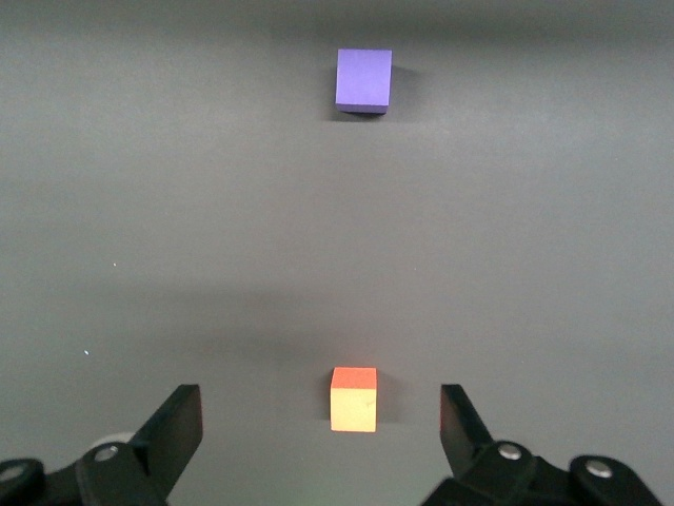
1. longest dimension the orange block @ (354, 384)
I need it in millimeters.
83 millimeters
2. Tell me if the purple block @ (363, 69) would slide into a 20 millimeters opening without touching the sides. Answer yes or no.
No
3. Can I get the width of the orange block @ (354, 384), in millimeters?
58 millimeters
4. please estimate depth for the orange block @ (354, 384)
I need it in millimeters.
550 millimeters
